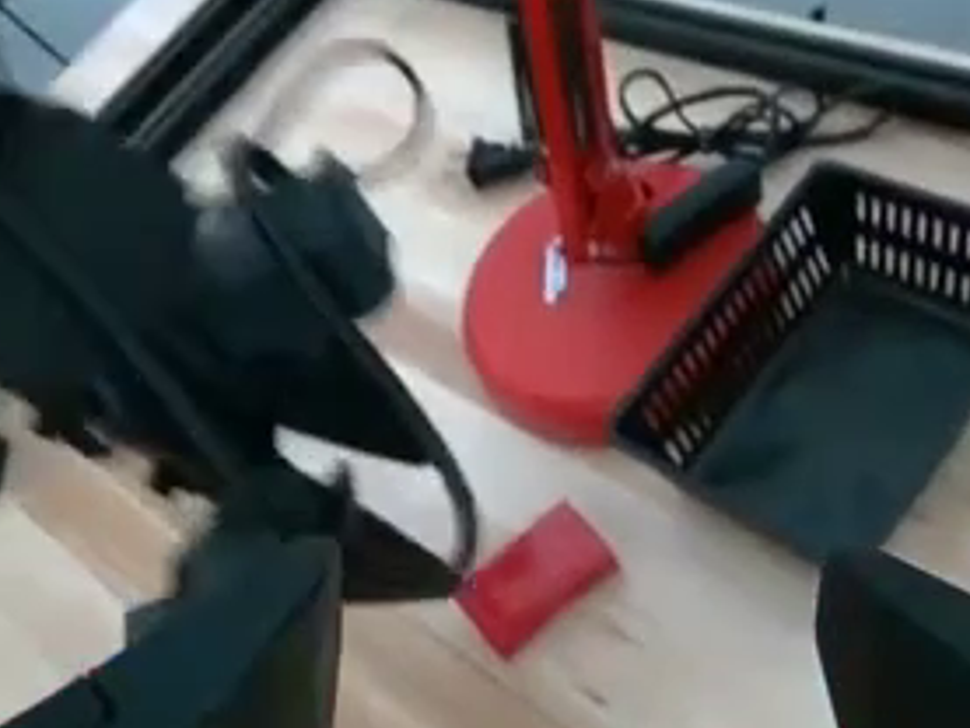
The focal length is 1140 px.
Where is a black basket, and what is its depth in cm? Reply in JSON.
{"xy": [800, 407], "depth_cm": 47.6}
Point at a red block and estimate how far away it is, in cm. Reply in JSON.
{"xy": [558, 561], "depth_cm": 46.2}
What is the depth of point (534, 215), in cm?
55.7
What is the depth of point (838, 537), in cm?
43.8
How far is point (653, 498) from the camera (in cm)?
48.1
